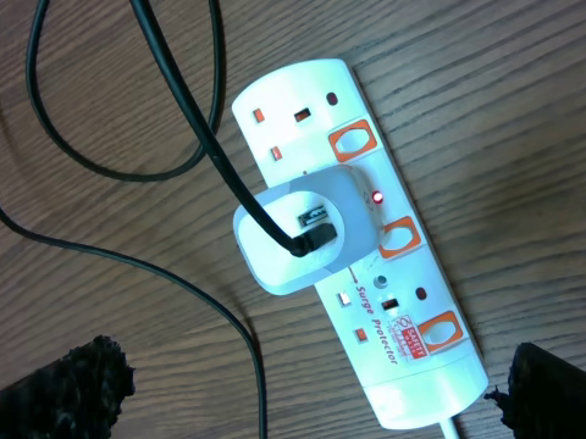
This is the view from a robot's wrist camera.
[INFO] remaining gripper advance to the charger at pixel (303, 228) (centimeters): 8.7
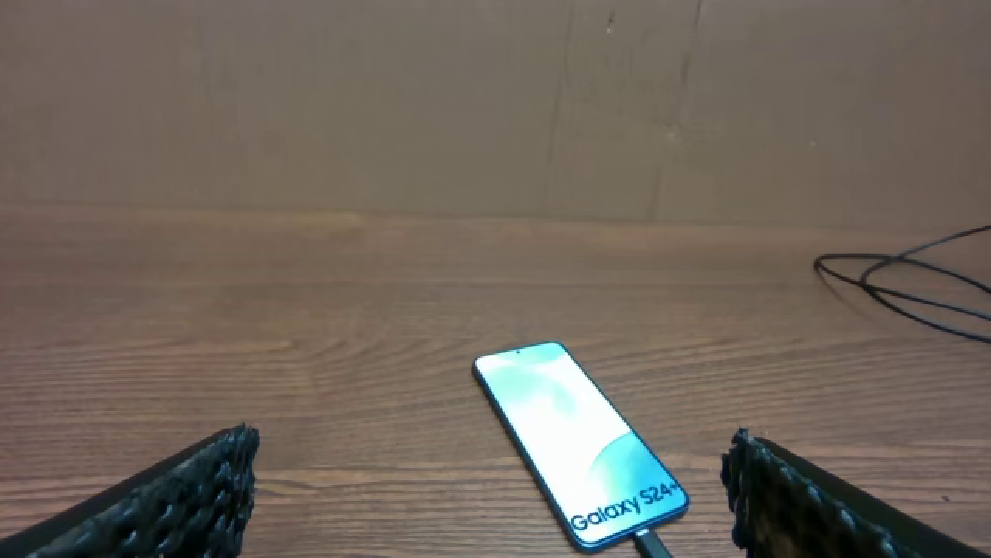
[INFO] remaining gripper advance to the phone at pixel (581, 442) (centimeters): 16.4
